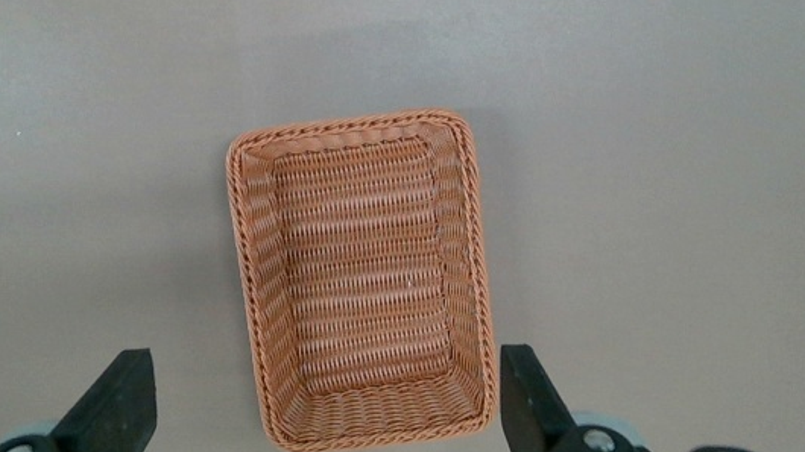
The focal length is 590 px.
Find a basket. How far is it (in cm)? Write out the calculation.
Position in the image: (357, 210)
Opposite edges: (345, 120), (385, 443)
Apparent size = √((385 − 345)² + (443 − 120)²) = 325 px
Real size ≈ 33.6 cm
Depth = focal length × real size ÷ apparent size = 590 × 33.6 ÷ 325 = 61.0 cm
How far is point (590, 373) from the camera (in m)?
0.654
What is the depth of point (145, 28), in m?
0.627
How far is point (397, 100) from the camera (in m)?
0.631
